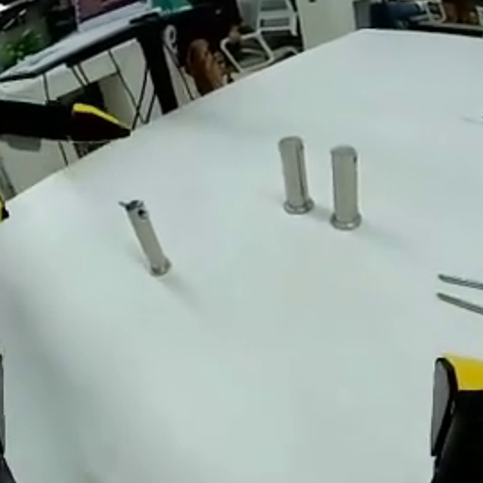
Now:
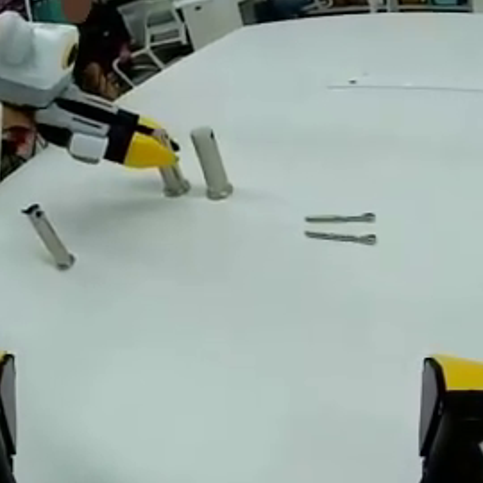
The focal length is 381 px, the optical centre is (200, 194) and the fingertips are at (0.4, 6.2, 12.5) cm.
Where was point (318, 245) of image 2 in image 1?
[449, 311]
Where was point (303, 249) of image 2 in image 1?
[433, 311]
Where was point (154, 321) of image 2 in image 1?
[259, 365]
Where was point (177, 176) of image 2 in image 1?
[303, 191]
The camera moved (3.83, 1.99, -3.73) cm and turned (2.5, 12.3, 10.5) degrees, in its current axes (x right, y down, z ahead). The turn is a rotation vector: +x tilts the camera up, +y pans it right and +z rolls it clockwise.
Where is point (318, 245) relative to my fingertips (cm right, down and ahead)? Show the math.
Same point in image 1: (449, 311)
Lens distortion: too large to triangulate
Estimated depth ≈ 25.7 cm
Right of the camera ≈ 8.3 cm
Down from the camera ≈ 3.6 cm
Offset = (right, down, depth) - fingertips = (8.3, 3.6, 25.7) - (0.4, 6.2, 12.5) = (7.9, -2.6, 13.2) cm
Would the fingertips close on that exact spot? no
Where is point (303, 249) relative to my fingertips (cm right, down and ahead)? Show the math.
Same point in image 1: (433, 311)
Lens distortion: too large to triangulate
Estimated depth ≈ 25.9 cm
Right of the camera ≈ 7.2 cm
Down from the camera ≈ 3.9 cm
Offset = (right, down, depth) - fingertips = (7.2, 3.9, 25.9) - (0.4, 6.2, 12.5) = (6.8, -2.3, 13.4) cm
Would the fingertips close on that exact spot? no
